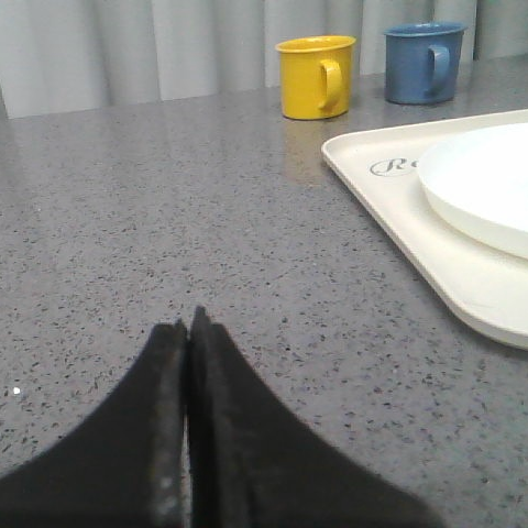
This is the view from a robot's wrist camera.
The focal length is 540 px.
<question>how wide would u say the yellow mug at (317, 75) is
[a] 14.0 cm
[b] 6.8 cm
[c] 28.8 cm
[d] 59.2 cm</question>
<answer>[b] 6.8 cm</answer>
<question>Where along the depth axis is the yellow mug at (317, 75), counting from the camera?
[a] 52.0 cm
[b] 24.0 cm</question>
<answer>[a] 52.0 cm</answer>
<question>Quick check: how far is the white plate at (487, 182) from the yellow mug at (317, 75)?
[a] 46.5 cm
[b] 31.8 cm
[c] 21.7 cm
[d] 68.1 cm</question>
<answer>[c] 21.7 cm</answer>
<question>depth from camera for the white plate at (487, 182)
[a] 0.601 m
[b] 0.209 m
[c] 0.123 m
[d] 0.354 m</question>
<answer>[d] 0.354 m</answer>
